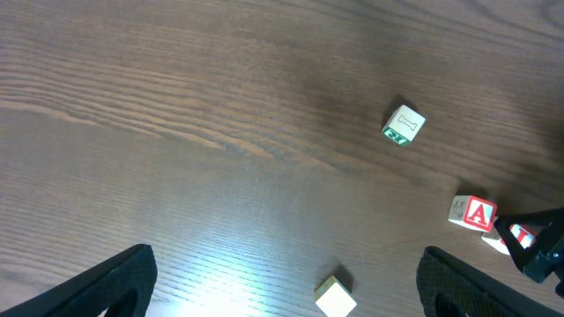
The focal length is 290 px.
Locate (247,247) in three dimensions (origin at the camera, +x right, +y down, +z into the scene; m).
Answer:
(-0.042, 0.101, 0.324)

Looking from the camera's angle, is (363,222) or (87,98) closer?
(363,222)

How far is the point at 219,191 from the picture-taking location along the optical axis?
33.3cm

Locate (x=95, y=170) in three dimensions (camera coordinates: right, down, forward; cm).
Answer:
(-22.7, 1.4, 34.1)

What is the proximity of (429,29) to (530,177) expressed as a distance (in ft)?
0.692

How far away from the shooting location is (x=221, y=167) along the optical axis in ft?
1.106

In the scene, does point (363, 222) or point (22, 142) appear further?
point (22, 142)

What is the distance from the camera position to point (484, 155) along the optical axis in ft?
1.084

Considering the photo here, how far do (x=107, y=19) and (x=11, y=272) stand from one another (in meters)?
0.326

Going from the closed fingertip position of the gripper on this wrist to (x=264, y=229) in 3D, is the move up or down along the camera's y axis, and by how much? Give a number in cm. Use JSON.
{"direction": "down", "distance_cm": 4.7}

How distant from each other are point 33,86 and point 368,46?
0.425 meters

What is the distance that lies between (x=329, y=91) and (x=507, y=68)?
8.60 inches

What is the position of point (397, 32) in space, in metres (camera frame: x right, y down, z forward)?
(0.141, -0.158, 0.354)

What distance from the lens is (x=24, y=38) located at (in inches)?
14.47

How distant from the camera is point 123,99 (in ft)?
1.155

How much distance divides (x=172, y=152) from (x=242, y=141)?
0.086 m

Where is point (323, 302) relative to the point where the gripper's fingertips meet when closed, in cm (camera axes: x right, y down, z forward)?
(4.0, 11.1, 19.2)

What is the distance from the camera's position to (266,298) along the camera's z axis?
0.316m

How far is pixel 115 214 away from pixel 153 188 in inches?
2.08

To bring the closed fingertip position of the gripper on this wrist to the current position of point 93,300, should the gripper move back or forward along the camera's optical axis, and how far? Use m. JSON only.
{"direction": "back", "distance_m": 0.029}

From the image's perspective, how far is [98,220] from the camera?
333mm

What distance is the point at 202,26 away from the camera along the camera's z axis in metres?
0.363

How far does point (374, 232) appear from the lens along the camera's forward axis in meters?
0.322

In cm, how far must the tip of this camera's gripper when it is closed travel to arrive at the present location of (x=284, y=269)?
24.2

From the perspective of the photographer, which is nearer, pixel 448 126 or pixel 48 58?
pixel 448 126
